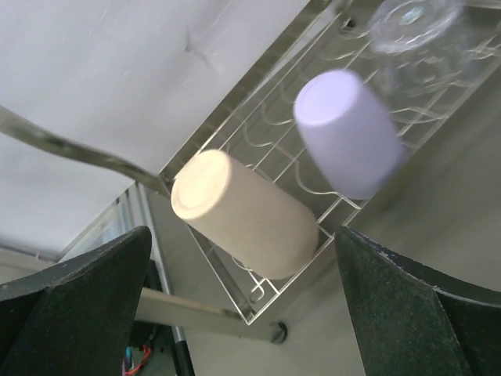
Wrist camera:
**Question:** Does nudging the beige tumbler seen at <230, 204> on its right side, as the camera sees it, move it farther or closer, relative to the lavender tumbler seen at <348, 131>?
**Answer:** farther

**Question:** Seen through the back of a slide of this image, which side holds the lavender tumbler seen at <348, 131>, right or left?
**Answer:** left

